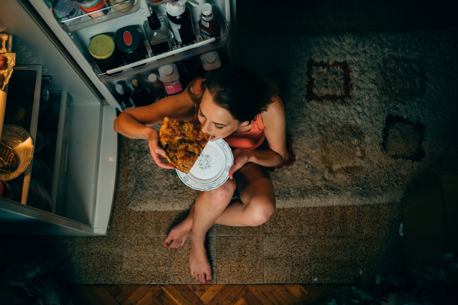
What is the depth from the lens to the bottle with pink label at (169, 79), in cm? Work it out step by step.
Edges: (166, 64), (173, 94)
Physical span parallel to the image plane ≈ 14.2 cm
Span in pixels = √((173 − 166)² + (94 − 64)²) = 31 px
Focal length ≈ 310 px
Depth = focal length × physical span ÷ span in pixels = 310 × 14.2 ÷ 31 = 142.0 cm
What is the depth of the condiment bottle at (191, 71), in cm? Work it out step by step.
Edges: (179, 60), (186, 87)
Physical span parallel to the image plane ≈ 13.0 cm
Span in pixels = √((186 − 179)² + (87 − 60)²) = 28 px
Depth = focal length × physical span ÷ span in pixels = 310 × 13.0 ÷ 28 = 143.9 cm
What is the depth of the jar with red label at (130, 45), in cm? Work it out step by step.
Edges: (123, 27), (135, 62)
Physical span parallel to the image plane ≈ 14.1 cm
Span in pixels = √((135 − 123)² + (62 − 27)²) = 37 px
Depth = focal length × physical span ÷ span in pixels = 310 × 14.1 ÷ 37 = 118.1 cm
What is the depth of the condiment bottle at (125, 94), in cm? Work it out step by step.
Edges: (119, 83), (128, 108)
Physical span parallel to the image plane ≈ 13.3 cm
Span in pixels = √((128 − 119)² + (108 − 83)²) = 27 px
Depth = focal length × physical span ÷ span in pixels = 310 × 13.3 ÷ 27 = 152.7 cm
